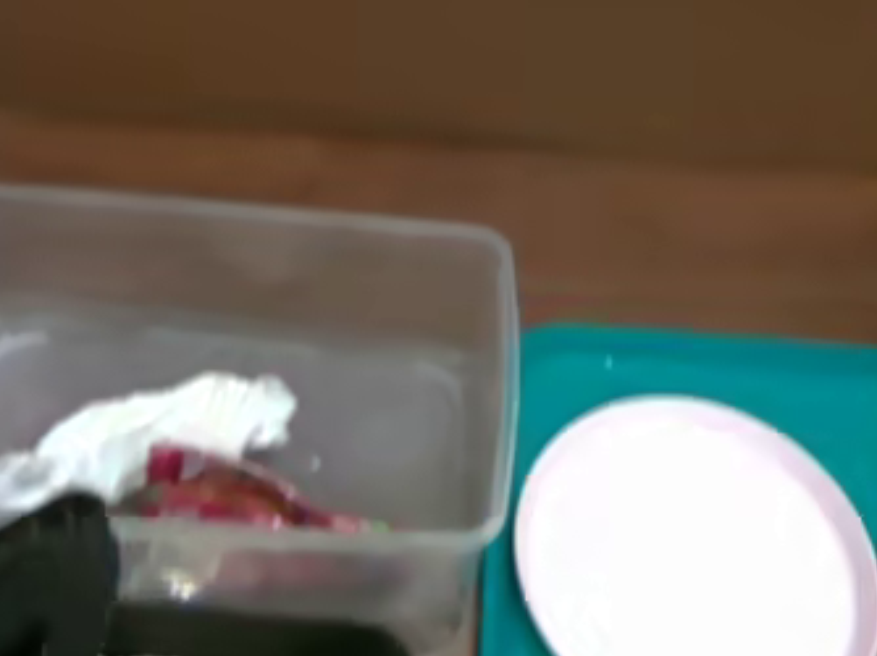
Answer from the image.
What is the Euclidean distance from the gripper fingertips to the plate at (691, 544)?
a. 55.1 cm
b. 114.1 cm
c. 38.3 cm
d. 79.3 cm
c. 38.3 cm
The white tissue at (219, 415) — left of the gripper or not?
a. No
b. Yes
b. Yes
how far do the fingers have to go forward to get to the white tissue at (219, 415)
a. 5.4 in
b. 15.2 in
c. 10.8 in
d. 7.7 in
c. 10.8 in
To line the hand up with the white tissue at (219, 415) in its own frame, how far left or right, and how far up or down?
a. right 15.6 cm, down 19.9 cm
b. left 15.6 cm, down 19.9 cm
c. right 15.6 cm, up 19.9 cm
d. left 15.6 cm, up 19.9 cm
b. left 15.6 cm, down 19.9 cm
